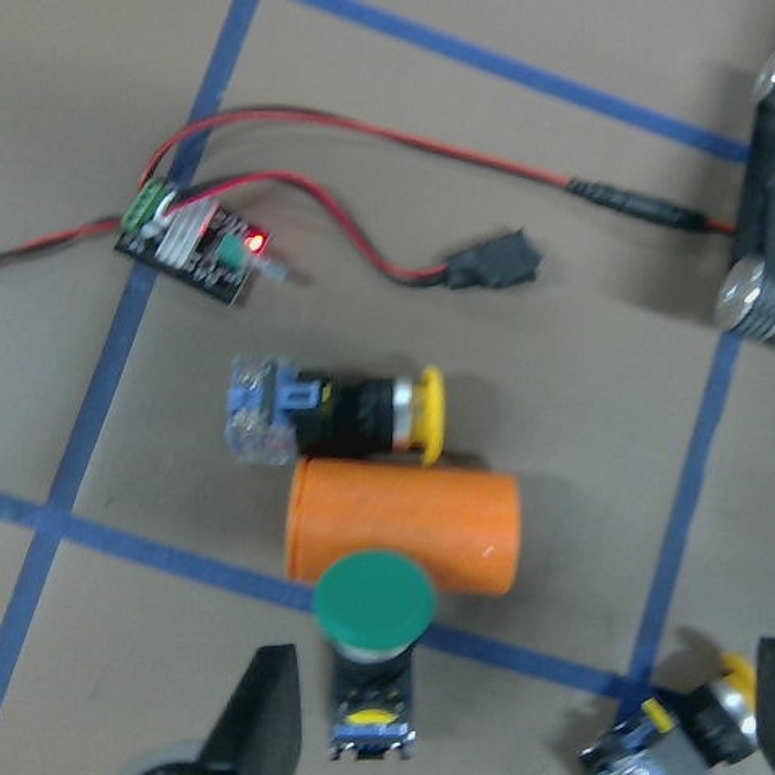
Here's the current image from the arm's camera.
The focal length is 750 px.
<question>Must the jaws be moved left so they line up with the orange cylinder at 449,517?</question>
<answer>yes</answer>
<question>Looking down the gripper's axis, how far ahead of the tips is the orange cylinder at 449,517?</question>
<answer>~8.8 centimeters</answer>
